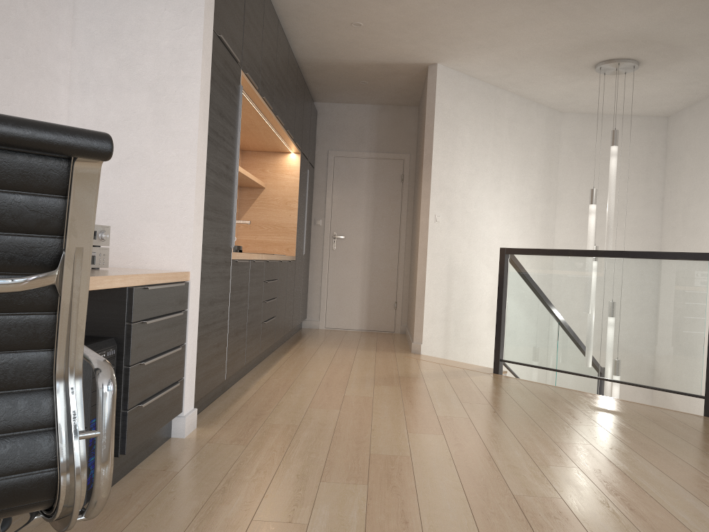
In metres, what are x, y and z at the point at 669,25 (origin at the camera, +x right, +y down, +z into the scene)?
(2.33, -1.78, 4.54)

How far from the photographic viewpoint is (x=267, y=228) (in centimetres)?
613

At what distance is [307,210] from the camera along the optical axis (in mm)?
6723

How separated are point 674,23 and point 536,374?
2.93 meters

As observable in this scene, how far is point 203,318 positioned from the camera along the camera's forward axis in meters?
3.02

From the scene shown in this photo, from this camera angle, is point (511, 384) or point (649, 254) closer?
point (649, 254)

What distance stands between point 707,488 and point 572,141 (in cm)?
540

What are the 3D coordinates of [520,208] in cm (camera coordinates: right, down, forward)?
(181, -63, 670)

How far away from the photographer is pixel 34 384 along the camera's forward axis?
2.94 feet

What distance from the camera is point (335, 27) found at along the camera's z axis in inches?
194

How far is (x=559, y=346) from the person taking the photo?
14.8 feet

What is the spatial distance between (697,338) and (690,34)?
2.43m

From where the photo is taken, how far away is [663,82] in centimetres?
590

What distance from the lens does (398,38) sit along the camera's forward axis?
510 cm

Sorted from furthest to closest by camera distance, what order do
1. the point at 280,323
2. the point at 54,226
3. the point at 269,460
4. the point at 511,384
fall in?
the point at 280,323, the point at 511,384, the point at 269,460, the point at 54,226

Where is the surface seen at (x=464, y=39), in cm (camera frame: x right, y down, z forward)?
(90, -186, 504)

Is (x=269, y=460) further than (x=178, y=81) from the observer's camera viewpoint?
No

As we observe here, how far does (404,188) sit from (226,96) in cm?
426

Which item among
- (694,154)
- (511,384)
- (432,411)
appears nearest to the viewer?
(432,411)

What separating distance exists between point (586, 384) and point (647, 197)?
260 cm

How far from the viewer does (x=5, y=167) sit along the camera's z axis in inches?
30.8

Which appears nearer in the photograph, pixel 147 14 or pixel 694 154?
pixel 147 14

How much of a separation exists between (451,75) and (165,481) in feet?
15.4
